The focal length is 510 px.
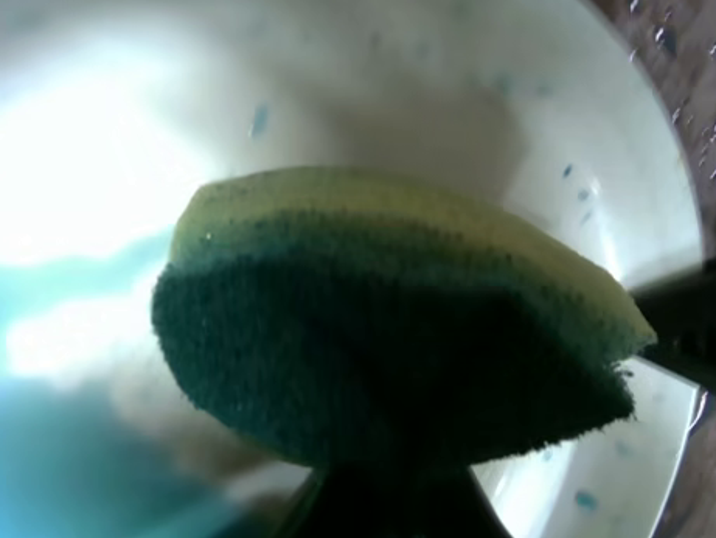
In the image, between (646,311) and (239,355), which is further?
(646,311)

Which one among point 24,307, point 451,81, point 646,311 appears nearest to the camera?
point 24,307

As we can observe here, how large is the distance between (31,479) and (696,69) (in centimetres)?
17.4

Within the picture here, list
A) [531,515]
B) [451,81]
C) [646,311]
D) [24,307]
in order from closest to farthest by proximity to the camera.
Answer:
[24,307]
[451,81]
[646,311]
[531,515]

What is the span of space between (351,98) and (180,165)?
0.031 meters

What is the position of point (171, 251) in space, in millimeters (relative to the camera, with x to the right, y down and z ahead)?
(-30, -3, 85)

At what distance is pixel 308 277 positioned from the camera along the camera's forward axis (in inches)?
3.27

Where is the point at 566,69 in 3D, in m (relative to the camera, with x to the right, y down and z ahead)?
(0.047, -0.045, 0.110)

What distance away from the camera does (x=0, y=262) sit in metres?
0.074

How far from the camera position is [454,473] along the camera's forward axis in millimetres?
71

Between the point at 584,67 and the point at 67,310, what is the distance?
115 mm

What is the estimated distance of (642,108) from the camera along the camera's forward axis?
0.122 m

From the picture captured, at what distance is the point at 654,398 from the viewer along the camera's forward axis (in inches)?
5.76

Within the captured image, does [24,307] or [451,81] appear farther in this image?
[451,81]

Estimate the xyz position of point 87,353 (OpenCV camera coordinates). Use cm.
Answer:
(-4.3, 1.3, 8.4)

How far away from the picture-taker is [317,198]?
0.282 feet

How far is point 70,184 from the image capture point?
0.075 metres

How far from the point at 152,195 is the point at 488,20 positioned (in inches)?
2.81

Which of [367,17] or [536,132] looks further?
[536,132]

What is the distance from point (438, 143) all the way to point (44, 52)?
0.065 metres

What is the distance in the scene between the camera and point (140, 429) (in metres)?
0.091

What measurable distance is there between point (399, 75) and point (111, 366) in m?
0.071

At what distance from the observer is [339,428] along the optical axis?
84mm
